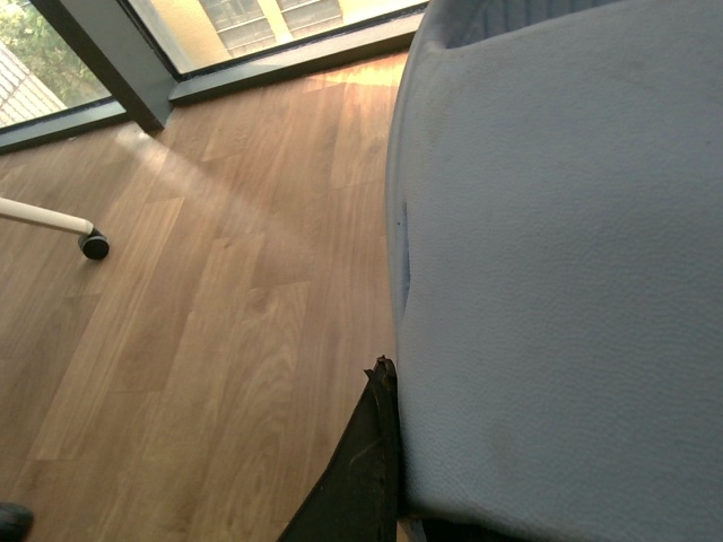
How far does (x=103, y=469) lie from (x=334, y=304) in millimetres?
410

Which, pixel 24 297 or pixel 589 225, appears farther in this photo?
pixel 24 297

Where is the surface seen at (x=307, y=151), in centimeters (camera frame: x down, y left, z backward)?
(-25.2, 10.6, -90.4)

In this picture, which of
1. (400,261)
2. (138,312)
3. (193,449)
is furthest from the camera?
(138,312)

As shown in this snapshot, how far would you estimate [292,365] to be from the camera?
0.629 metres

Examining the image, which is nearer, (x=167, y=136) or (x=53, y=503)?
(x=53, y=503)

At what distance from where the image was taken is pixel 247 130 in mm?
1033

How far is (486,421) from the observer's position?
0.221 ft

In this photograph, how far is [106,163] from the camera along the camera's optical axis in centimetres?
116.0

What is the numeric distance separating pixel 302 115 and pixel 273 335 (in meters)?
0.551

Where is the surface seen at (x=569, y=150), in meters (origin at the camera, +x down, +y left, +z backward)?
(-0.020, -0.034, -0.072)

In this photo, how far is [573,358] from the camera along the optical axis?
2.51 inches

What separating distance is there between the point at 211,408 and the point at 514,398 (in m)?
0.640

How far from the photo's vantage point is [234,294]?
744mm

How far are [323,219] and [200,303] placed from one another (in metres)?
0.251

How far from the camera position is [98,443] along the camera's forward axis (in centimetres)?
67.2

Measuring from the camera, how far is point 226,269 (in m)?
0.784

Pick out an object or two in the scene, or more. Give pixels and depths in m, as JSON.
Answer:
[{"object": "black caster", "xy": [94, 244], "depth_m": 0.910}]
